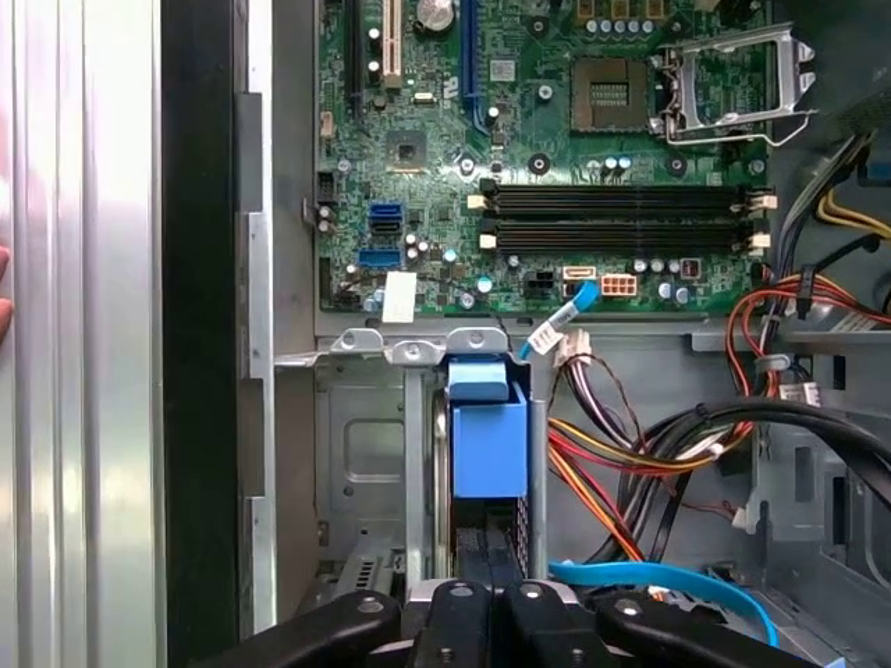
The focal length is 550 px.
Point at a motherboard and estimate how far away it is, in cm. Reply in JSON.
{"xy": [499, 163], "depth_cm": 29.9}
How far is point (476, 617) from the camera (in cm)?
10.4
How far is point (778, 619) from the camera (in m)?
0.268
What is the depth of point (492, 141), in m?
0.299
